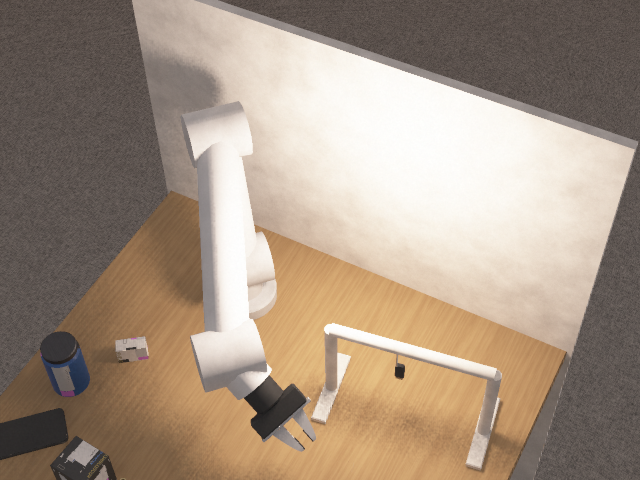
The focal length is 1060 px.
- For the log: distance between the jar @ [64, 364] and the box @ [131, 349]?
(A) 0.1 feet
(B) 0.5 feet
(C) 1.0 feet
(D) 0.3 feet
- B
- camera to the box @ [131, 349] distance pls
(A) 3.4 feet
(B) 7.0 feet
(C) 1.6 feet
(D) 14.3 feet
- B
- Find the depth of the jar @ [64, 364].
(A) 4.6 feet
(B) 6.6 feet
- B
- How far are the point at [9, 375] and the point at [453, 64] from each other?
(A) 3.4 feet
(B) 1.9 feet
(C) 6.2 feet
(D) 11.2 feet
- C
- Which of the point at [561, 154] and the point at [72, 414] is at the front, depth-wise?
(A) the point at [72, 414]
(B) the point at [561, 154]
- B
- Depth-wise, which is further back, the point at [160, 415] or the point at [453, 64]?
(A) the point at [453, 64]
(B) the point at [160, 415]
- A
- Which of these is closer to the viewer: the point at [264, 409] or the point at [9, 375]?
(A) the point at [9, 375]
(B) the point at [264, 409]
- B
